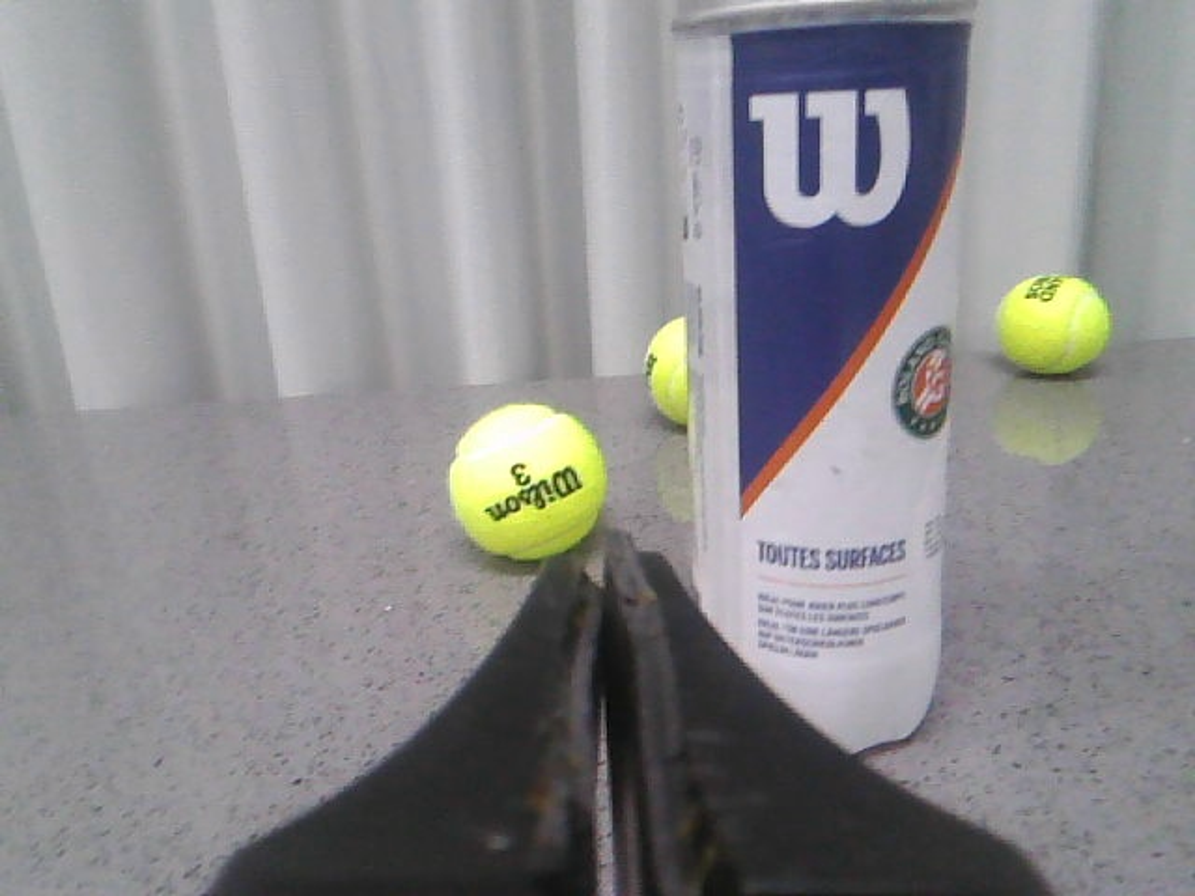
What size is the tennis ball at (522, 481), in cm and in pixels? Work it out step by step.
Real size ≈ 6.7 cm
Opposite edges: (449, 481), (605, 481)
Size in pixels = 605 − 449 = 156 px
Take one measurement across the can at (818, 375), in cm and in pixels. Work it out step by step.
Real size ≈ 6.7 cm
Opposite edges: (689, 375), (949, 375)
Size in pixels = 949 − 689 = 260 px
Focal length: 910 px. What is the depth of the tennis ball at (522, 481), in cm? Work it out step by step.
Depth = focal length × real size / size in pixels = 910 × 6.7 / 156 = 39.1 cm
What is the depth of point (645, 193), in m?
0.649
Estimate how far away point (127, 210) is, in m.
0.637
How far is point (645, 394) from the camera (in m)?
0.630
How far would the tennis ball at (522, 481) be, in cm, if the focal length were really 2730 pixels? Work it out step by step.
Depth = focal length × real size / size in pixels = 2730 × 6.7 / 156 = 117.2 cm
